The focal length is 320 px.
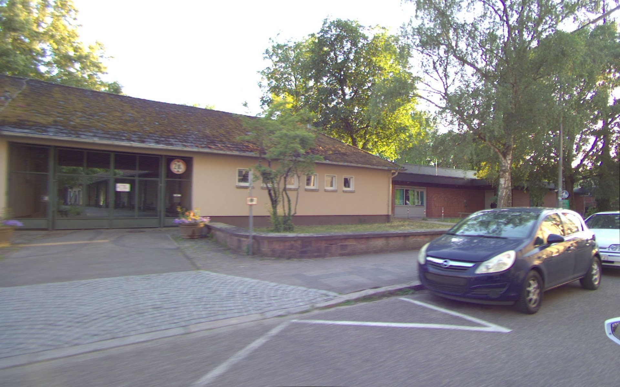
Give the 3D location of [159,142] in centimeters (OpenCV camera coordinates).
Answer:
(-604, -204, 1252)

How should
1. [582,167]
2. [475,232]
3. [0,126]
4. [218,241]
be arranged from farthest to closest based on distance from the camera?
[582,167] > [0,126] > [218,241] > [475,232]

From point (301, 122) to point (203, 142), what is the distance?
191 inches

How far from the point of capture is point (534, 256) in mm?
4629

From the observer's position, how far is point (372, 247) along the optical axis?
8.82m

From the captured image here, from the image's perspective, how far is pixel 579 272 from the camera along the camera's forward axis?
5.64m

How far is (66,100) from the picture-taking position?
528 inches

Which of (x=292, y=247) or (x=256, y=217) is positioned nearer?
(x=292, y=247)

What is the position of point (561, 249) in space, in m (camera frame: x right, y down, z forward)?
(4.00, 0.83, 5.11)

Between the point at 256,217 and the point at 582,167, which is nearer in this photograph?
the point at 256,217

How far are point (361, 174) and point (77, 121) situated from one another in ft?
44.4

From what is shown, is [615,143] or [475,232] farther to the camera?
[615,143]

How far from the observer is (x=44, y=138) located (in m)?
11.1

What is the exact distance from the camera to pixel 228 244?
8797mm

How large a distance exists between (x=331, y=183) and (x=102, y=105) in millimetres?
11317

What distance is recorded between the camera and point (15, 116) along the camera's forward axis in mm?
10892

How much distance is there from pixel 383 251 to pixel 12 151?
1318 centimetres

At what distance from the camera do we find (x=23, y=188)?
1271 centimetres

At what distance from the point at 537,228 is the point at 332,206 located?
41.7ft

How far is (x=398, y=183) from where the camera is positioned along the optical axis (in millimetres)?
28749

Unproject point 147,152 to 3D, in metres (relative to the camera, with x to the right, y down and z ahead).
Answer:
(-8.09, -2.03, 15.57)

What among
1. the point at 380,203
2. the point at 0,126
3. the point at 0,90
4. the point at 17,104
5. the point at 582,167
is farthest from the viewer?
the point at 582,167

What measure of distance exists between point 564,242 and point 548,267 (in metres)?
0.84
